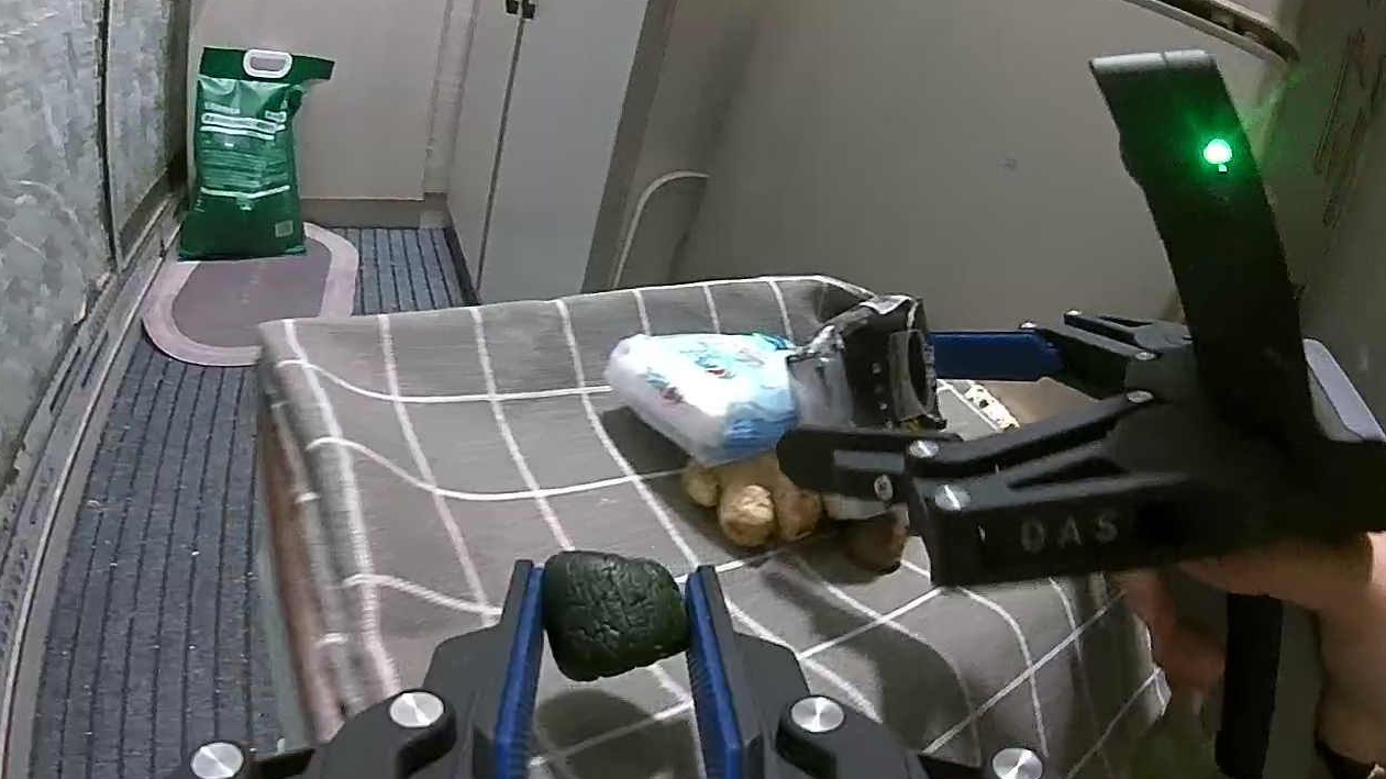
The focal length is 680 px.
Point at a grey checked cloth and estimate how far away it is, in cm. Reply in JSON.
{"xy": [444, 444], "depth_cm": 19.4}
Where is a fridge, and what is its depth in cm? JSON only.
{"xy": [1005, 103], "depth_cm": 27.1}
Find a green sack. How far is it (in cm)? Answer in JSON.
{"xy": [248, 158], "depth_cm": 108.1}
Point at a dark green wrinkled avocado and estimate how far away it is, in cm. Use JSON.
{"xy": [614, 614], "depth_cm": 11.5}
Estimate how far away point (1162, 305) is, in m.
0.211
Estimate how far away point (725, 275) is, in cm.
53.6
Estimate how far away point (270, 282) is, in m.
1.111
